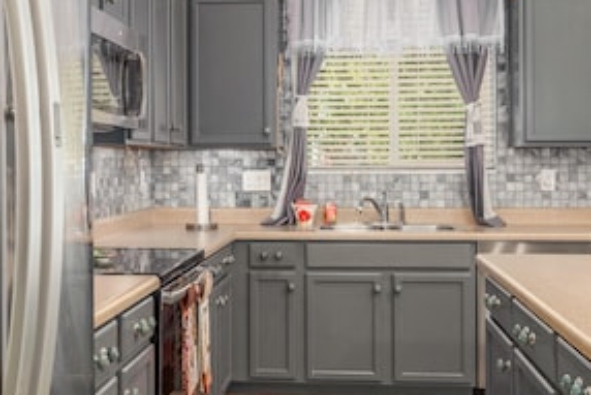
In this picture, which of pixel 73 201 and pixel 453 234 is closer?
pixel 73 201

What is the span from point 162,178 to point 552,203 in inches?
95.9

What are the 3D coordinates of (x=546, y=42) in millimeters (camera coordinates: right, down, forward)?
(1450, -901, 4438)

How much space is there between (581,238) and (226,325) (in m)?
1.93

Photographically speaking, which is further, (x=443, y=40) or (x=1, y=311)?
(x=443, y=40)

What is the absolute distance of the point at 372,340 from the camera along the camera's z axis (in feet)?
14.0

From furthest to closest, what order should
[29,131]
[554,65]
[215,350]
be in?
[554,65] → [215,350] → [29,131]

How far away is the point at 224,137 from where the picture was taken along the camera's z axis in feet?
15.1

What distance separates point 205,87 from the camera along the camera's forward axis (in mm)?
4599

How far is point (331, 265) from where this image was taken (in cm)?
426

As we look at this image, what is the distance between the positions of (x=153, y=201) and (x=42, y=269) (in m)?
3.99

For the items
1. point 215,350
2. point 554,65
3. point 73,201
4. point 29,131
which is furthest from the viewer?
point 554,65

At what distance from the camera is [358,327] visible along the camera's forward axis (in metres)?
4.27

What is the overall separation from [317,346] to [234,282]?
1.90ft

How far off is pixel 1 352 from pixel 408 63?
418cm

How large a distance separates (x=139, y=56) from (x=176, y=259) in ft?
2.95

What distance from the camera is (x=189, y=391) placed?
9.62 feet

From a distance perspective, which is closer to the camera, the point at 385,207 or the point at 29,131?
the point at 29,131

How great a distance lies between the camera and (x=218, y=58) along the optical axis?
4581 mm

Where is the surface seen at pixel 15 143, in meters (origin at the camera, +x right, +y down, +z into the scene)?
(-0.34, -0.07, 0.91)

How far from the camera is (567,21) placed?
4419mm

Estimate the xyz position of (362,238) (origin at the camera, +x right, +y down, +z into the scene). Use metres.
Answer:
(0.36, 0.22, 4.22)

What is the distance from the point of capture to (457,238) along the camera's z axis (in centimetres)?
419
